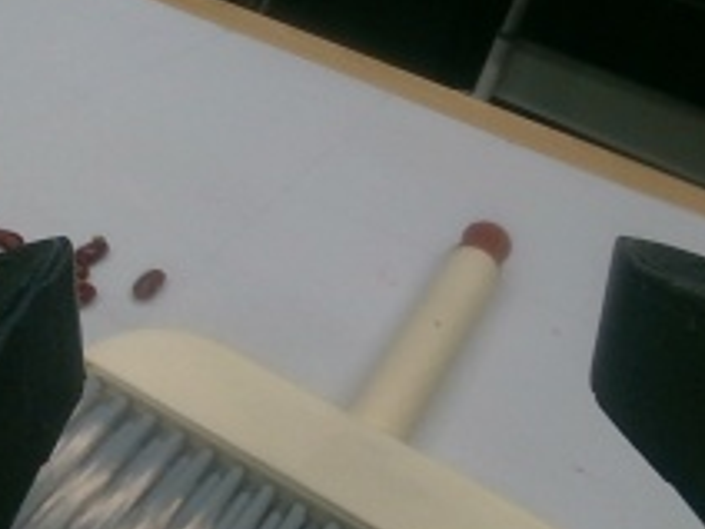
- Who is nearer to the camera, the spot at pixel column 231, row 194 or the spot at pixel column 108, row 231?
= spot at pixel column 108, row 231
- Range to the spot at pixel column 134, row 94? (Unit: cm) Just the number.
= 37.6
- Is the spot at pixel column 390, row 477 located more distant from the camera compared to the spot at pixel column 596, row 34?
= nope
- what's the real distance the spot at pixel column 197, row 447 to the spot at pixel column 108, row 231
(Unit: cm) Just the number.
= 11.4
